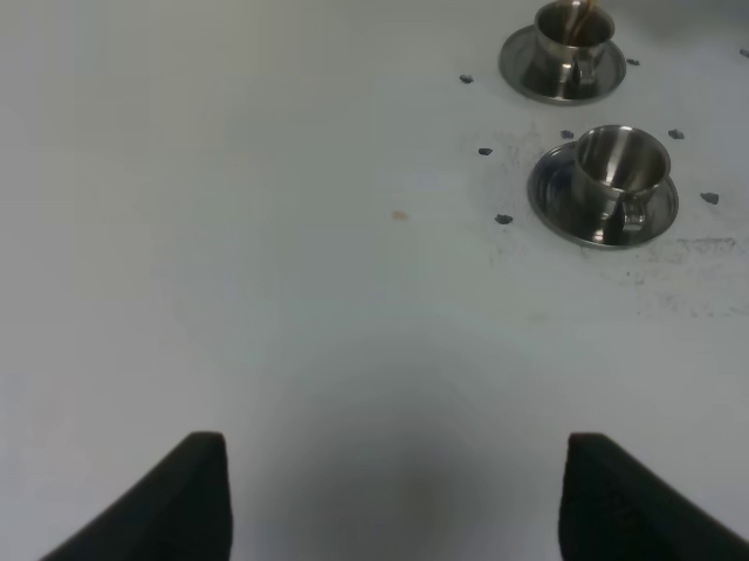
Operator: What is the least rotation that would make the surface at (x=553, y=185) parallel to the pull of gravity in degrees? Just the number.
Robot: 64
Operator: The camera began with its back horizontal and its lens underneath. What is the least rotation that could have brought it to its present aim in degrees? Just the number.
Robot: 35
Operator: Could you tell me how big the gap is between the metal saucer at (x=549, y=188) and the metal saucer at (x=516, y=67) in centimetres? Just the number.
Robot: 4.9
